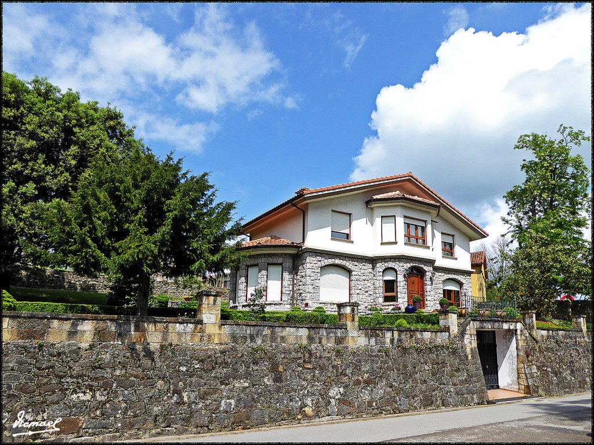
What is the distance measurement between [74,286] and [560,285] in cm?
2829

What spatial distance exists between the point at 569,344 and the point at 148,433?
22.3 meters

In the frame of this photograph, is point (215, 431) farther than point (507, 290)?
No

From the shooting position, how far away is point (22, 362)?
939cm

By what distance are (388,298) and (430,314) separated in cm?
587

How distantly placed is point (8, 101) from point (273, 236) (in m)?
14.4

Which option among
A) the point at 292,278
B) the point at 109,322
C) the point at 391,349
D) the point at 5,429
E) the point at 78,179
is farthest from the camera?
the point at 292,278

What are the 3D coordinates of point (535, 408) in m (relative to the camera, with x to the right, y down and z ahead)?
(8.64, 6.75, 15.89)

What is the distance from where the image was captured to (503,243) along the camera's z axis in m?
49.3

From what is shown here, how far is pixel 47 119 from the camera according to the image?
63.7ft

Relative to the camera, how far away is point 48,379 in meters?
9.57

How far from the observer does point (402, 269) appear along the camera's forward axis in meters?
24.4

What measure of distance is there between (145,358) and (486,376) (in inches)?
642

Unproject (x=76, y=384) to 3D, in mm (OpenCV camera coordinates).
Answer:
(-4963, 3645, 9844)

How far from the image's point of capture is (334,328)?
47.1 ft

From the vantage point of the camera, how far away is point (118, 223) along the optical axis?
13.2m

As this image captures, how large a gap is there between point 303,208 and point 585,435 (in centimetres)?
1631

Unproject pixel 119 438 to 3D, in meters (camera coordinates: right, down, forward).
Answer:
(-4.05, 4.94, 10.00)

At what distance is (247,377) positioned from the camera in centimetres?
1223

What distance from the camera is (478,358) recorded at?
18156 millimetres

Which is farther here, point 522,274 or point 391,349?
point 522,274

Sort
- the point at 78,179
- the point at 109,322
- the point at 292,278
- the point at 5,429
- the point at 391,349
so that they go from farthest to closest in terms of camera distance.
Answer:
1. the point at 292,278
2. the point at 78,179
3. the point at 391,349
4. the point at 109,322
5. the point at 5,429

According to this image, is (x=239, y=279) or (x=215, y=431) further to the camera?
(x=239, y=279)
